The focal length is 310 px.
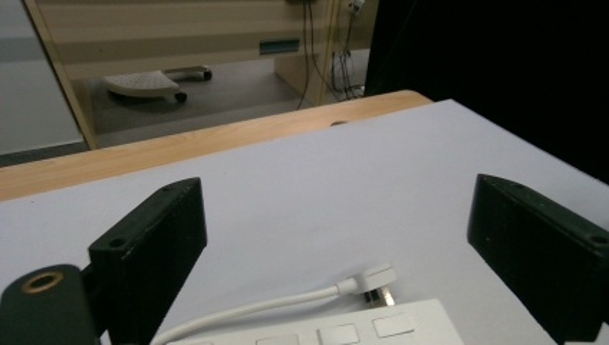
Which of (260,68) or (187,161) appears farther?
(260,68)

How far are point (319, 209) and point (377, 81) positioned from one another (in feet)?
4.289

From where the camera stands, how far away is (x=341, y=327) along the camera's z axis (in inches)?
9.12

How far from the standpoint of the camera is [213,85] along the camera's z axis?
194.6 centimetres

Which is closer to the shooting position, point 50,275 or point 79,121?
point 50,275

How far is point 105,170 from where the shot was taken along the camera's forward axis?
0.407 meters

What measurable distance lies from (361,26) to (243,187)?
153.6 centimetres

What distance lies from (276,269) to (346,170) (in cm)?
17.8

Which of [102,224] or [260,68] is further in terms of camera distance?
[260,68]

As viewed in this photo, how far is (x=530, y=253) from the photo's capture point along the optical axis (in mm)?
76

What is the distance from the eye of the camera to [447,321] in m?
0.243

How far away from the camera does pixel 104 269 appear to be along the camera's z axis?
6.1cm

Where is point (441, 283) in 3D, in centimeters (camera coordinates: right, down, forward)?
(13.0, 10.6, 29.6)

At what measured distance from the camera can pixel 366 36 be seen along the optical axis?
1701mm

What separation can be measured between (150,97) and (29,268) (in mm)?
1704

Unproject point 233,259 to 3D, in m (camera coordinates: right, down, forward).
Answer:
(-0.068, 0.083, 0.298)

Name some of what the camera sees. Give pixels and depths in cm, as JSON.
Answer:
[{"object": "strip", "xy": [345, 331], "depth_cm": 23.0}]

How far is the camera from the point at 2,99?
3.625 feet
